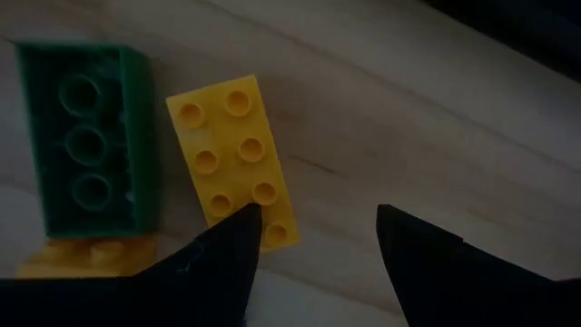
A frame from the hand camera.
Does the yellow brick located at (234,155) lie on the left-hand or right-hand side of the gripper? The yellow brick located at (234,155)? left.
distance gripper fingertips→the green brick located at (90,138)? Roughly 83 millimeters.
